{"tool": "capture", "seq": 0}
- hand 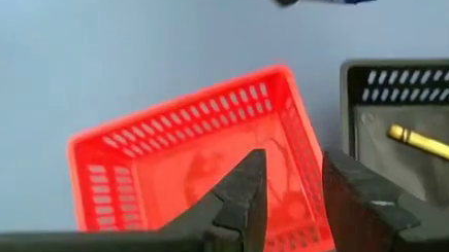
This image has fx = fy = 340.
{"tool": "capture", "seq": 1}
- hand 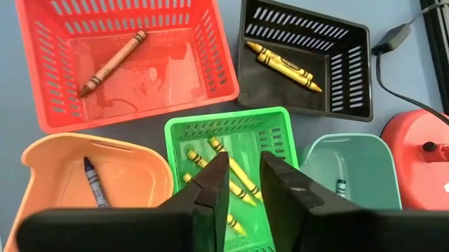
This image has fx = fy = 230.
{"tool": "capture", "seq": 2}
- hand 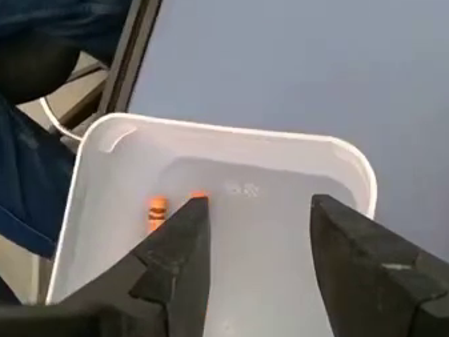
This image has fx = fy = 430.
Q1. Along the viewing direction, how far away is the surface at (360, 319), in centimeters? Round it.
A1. 8

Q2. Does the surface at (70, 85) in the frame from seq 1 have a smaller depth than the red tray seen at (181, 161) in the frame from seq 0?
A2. yes

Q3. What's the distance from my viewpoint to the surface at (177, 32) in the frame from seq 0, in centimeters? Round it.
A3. 30

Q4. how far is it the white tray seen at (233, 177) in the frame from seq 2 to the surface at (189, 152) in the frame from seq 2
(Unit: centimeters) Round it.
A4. 3

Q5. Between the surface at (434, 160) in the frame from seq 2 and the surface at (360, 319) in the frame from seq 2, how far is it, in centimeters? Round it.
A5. 15

